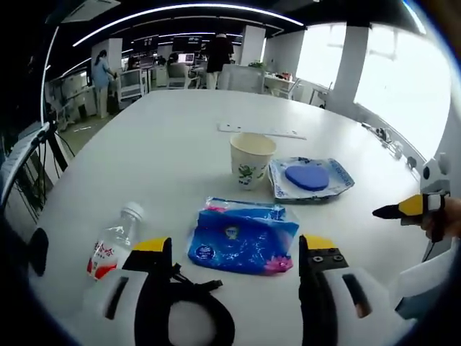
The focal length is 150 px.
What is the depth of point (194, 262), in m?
0.158
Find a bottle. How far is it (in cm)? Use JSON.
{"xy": [117, 239], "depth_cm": 11.1}
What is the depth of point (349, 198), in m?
0.275
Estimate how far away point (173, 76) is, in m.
2.131
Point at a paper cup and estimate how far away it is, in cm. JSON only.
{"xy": [261, 149], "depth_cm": 25.4}
